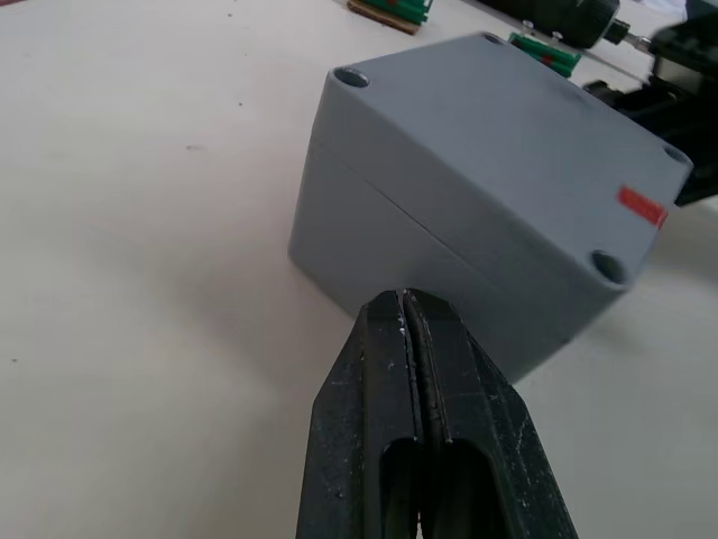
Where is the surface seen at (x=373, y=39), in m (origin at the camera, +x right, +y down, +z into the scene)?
(0.007, -0.122, 0.234)

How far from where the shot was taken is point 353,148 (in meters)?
0.090

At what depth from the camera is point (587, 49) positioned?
13.52 inches

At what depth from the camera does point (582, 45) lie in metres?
0.328

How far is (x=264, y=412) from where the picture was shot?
3.78 inches

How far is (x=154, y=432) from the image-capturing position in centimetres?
8.8

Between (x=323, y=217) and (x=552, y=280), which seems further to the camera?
(x=323, y=217)

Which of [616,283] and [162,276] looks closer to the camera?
[616,283]

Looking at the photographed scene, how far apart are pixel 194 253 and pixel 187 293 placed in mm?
13

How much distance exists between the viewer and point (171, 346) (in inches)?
3.92

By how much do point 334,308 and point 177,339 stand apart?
40 mm

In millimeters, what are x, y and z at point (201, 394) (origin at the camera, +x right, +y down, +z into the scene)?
(-34, 27, 95)

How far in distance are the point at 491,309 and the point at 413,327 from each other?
1.7cm

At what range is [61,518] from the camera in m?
0.076

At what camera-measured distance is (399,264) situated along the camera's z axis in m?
0.096

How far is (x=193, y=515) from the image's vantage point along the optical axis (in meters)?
0.080

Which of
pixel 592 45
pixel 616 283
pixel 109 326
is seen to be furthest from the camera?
pixel 592 45

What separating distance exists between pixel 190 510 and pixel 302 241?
66 millimetres

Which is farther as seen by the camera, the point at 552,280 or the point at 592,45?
the point at 592,45

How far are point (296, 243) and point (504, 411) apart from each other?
0.241 ft

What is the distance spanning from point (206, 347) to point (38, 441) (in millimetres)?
35

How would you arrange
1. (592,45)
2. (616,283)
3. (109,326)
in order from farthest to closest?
(592,45)
(109,326)
(616,283)

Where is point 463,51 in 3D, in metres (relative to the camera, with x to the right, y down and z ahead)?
(0.028, -0.058, 0.118)
